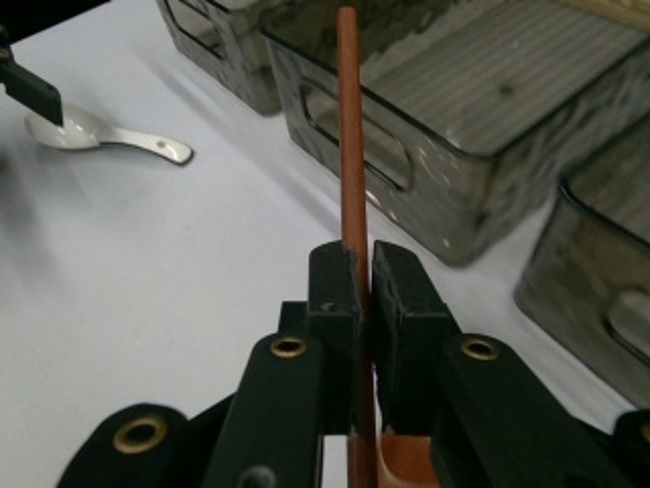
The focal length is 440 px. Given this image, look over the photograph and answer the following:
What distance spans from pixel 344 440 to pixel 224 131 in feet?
0.73

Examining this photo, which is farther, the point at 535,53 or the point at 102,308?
the point at 535,53

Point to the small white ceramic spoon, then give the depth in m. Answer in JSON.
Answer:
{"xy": [102, 133], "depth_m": 0.312}

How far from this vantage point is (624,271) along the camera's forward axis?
0.14 meters

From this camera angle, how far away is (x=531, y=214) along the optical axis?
23.2 centimetres

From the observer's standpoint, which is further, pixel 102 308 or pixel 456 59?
pixel 456 59

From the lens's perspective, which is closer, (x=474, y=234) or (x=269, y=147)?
(x=474, y=234)

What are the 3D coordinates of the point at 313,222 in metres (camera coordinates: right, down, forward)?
(-0.006, -0.012, 0.251)

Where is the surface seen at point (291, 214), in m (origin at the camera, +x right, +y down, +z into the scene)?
(-0.020, -0.017, 0.258)

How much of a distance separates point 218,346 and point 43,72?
1.155ft

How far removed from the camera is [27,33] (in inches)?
18.69

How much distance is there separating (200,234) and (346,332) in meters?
0.20

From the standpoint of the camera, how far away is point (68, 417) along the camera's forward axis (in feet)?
0.67

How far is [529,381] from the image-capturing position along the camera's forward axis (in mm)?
62

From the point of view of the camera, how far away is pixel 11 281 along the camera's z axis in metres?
0.26

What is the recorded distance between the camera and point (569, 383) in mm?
183

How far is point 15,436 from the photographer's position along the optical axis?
202 mm

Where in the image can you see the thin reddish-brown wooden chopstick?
(350,131)

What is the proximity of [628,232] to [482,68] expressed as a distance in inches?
8.56
